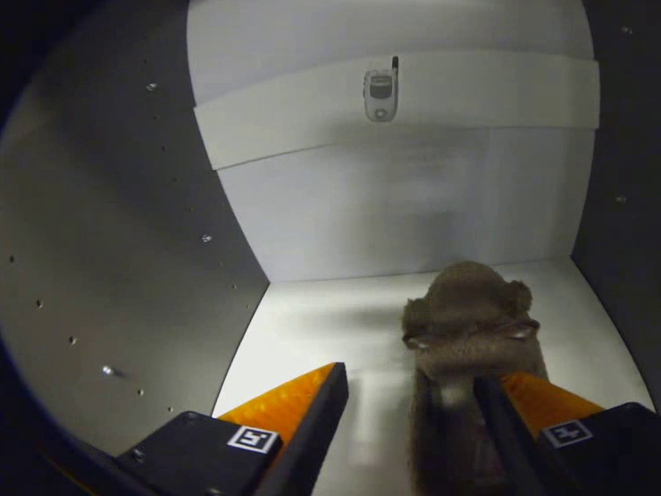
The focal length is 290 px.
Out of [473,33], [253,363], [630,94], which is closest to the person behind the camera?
[630,94]

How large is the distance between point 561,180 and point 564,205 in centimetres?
3.0

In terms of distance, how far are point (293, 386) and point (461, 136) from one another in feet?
0.703

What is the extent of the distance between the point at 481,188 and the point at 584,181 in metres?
0.099

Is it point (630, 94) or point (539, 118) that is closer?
point (630, 94)

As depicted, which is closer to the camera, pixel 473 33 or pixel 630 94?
pixel 630 94

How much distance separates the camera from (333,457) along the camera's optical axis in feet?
0.494

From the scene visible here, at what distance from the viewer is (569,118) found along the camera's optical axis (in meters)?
0.146

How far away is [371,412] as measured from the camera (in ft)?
0.572

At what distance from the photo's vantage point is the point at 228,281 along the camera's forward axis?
0.275 m

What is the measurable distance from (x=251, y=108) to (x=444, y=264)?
24.2 cm

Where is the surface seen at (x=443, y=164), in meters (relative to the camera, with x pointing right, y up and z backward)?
(0.084, 0.075, -0.205)

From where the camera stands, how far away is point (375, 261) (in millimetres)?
286

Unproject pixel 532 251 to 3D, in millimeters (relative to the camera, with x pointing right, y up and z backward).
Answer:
(194, -5, -236)

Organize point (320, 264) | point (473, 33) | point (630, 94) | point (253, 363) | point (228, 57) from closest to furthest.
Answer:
point (630, 94), point (473, 33), point (228, 57), point (253, 363), point (320, 264)

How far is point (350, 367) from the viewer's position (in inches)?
8.42

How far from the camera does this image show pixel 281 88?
196 mm

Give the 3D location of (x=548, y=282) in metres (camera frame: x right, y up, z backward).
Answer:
(0.195, -0.039, -0.212)

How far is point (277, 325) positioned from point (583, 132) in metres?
0.339

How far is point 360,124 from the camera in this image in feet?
0.662

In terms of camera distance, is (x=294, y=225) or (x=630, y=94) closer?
(x=630, y=94)

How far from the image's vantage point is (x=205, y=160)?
24.6 centimetres

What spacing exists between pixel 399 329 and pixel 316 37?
275mm
